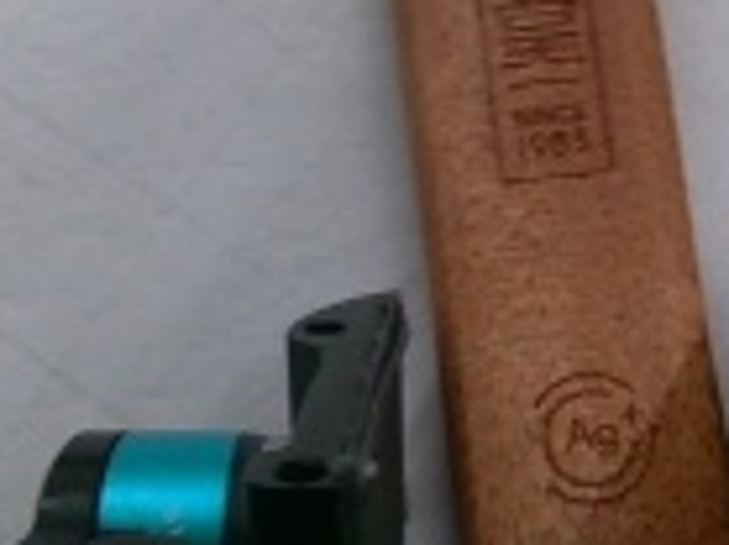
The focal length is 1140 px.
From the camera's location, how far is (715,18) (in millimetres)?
116

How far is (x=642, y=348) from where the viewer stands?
0.104 m

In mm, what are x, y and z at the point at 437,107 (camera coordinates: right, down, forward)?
(7, -16, 110)

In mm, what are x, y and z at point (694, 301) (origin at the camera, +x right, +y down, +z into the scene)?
(31, 3, 106)

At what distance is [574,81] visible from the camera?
11.0 cm

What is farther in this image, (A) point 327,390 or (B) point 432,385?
(B) point 432,385

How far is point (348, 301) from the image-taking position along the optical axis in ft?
0.356

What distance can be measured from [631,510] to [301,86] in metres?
0.053

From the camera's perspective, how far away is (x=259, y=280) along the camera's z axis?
0.372 ft

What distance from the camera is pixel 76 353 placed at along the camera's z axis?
4.45 inches

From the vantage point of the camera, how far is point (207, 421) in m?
0.111

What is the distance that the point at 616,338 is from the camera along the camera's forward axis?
10.4 centimetres

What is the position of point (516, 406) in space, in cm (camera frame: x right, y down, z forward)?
(1.4, 1.2, 10.4)

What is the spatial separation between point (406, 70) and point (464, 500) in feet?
0.141

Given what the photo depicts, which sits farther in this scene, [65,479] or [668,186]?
[668,186]

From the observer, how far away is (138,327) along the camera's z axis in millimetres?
113

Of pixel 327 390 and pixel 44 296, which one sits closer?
pixel 327 390

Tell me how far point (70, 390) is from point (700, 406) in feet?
0.197

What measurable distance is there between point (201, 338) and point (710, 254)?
51 mm
